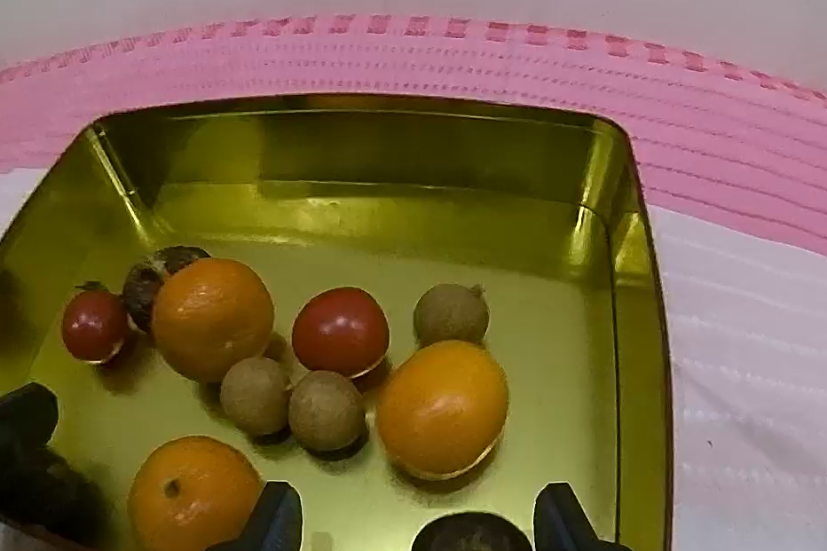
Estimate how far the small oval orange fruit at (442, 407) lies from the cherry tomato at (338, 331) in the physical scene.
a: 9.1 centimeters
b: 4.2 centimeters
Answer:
b
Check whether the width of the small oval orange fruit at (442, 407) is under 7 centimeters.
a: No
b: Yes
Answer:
b
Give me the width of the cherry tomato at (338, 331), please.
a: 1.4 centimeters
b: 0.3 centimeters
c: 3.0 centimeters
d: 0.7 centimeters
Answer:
c
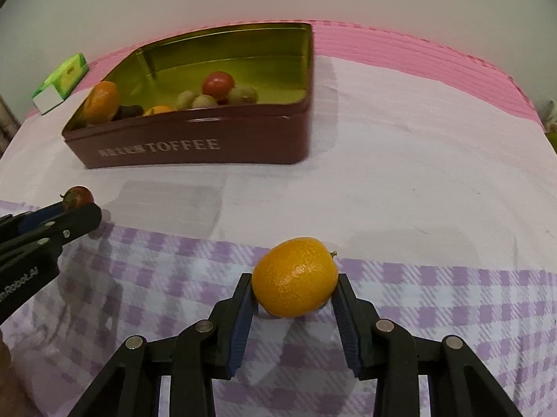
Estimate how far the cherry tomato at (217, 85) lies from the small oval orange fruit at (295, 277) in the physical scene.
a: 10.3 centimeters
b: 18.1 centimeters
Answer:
b
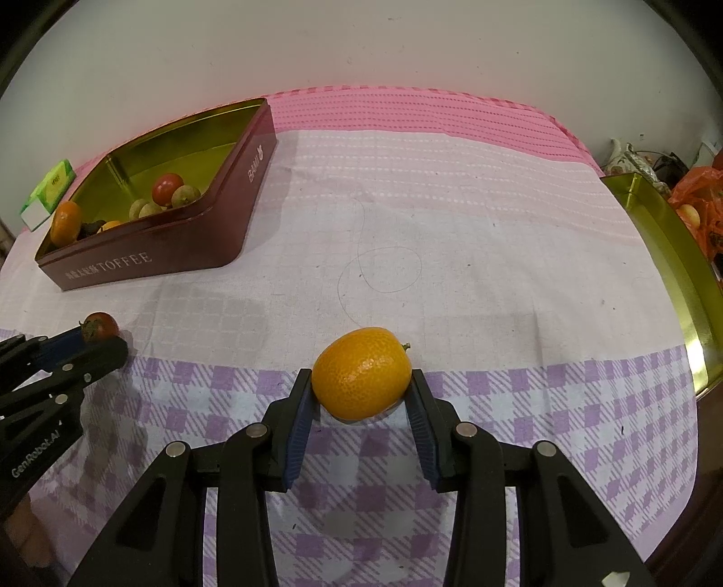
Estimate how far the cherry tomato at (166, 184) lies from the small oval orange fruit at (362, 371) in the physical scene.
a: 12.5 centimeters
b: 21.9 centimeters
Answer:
b
